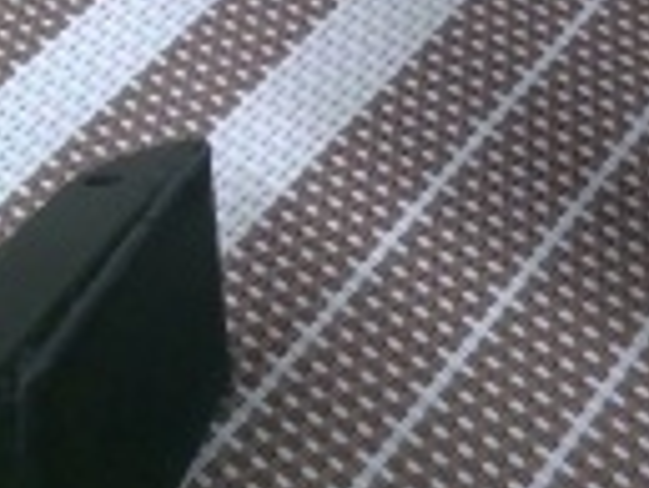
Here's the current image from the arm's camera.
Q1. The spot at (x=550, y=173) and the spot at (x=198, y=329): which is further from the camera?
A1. the spot at (x=550, y=173)

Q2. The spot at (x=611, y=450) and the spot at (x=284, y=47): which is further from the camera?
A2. the spot at (x=284, y=47)

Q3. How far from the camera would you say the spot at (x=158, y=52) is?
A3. approximately 12.5 cm

